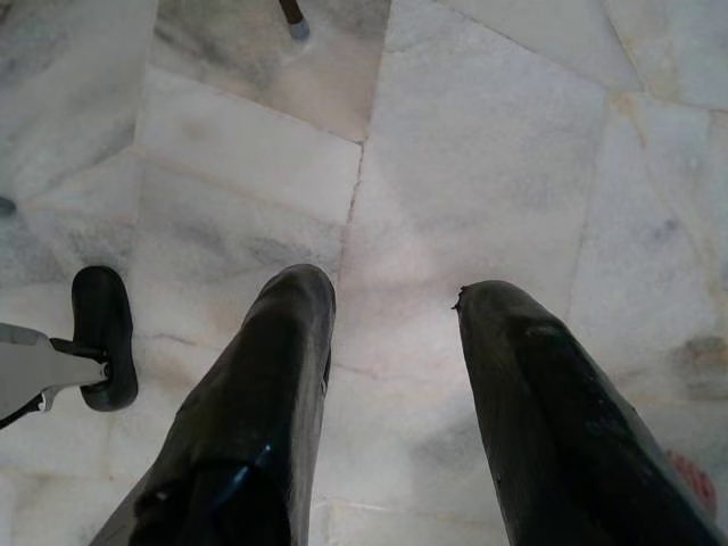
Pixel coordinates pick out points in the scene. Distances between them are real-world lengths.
**Question:** Give me the direct distance from the spot at pixel (179, 364) to the spot at pixel (138, 97). Roughly is fine.
**Answer:** 373 mm.

**Question:** Tell me the distance from the camera to the spot at pixel (282, 233). Roughly is fine.
**Answer:** 639 mm.

**Question:** At what distance from the camera does the spot at pixel (179, 364) appear? Roughly is fine.
**Answer:** 642 mm.

